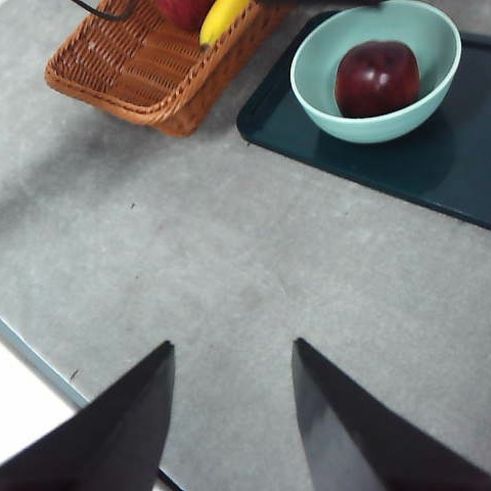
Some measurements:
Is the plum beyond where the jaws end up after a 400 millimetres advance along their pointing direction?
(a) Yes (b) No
b
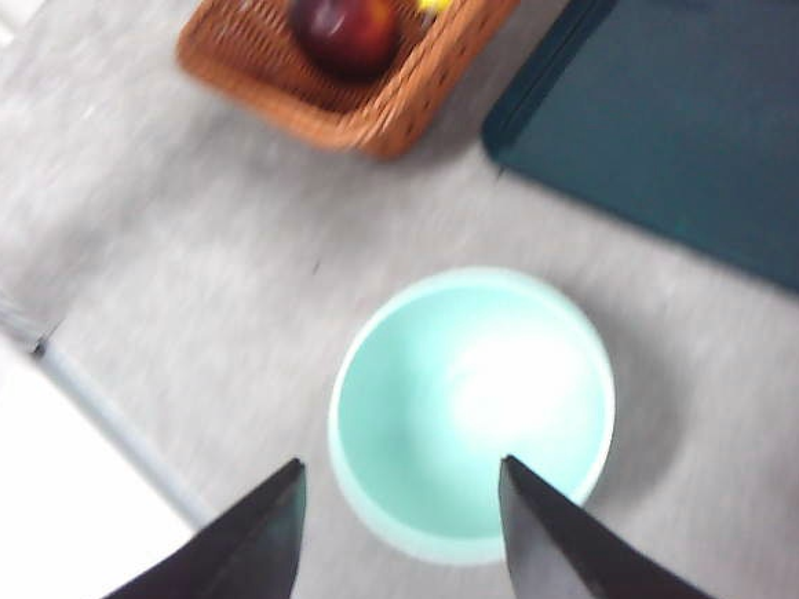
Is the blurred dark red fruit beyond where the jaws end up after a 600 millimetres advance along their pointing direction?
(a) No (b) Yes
a
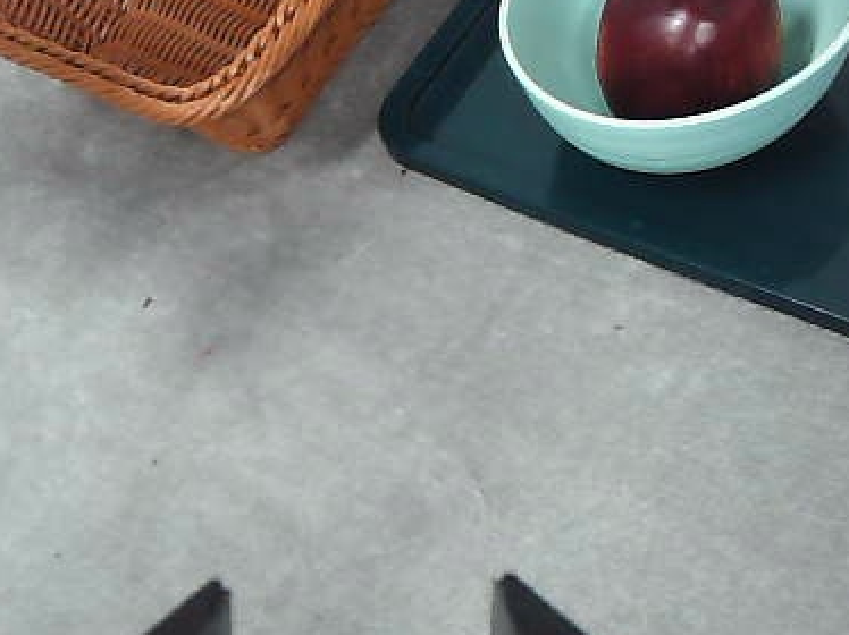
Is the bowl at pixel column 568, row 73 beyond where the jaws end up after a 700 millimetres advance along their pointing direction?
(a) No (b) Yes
a
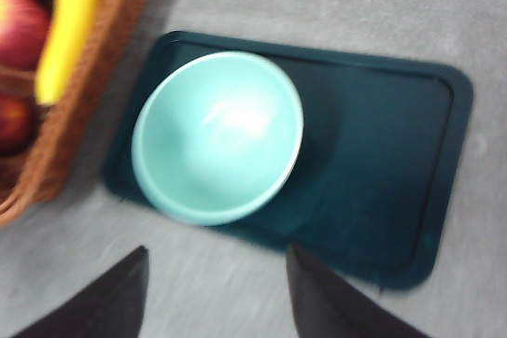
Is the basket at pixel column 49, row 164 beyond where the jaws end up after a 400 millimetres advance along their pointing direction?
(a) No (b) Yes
a
